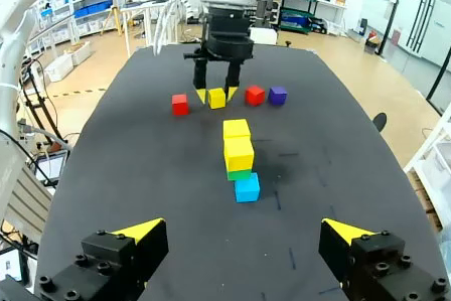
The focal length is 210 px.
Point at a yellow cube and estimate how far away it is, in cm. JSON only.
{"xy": [239, 149], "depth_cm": 24.5}
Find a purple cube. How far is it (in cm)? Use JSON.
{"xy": [277, 92], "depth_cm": 45.2}
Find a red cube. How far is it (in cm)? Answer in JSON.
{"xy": [255, 95], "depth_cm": 44.0}
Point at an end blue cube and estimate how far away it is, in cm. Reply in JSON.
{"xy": [248, 189], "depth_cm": 28.0}
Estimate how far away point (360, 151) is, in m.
0.40
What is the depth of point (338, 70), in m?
2.52
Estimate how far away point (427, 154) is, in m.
1.21
